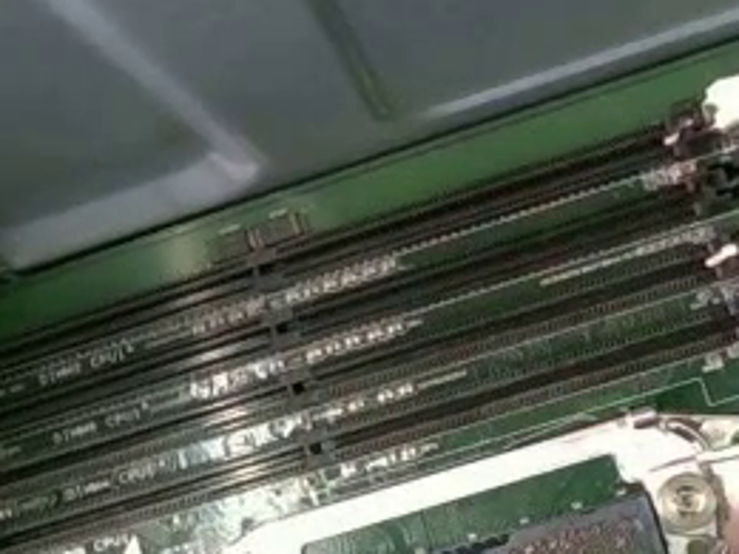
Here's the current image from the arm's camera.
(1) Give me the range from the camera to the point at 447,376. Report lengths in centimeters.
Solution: 18.2 centimeters
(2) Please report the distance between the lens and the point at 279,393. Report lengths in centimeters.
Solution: 18.6 centimeters
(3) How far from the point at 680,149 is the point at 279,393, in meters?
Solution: 0.075 meters
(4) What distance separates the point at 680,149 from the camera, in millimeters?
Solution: 176 millimeters
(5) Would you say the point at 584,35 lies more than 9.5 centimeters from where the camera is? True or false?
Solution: true
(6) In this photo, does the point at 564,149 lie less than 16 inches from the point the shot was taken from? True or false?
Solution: true
